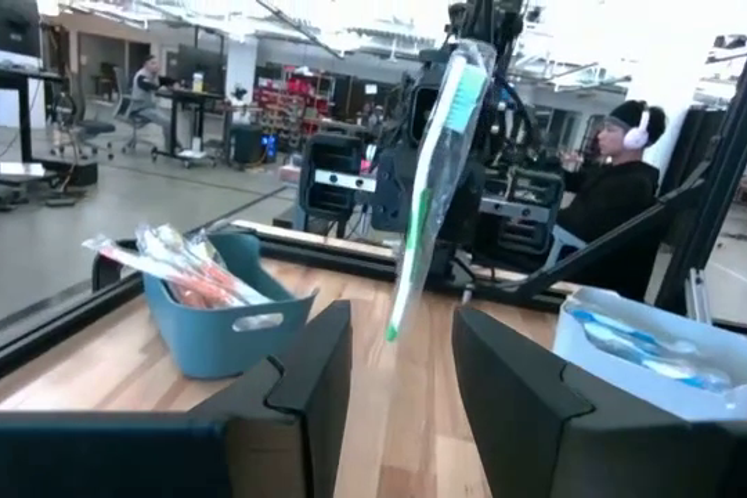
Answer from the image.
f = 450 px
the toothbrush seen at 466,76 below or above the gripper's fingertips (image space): above
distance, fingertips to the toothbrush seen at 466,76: 14 centimeters
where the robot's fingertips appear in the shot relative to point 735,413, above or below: above
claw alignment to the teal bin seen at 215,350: 14 centimeters left, 16 centimeters down
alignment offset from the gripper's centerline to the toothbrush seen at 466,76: 4 centimeters right, 6 centimeters up
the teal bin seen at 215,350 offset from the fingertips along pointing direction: 25 centimeters
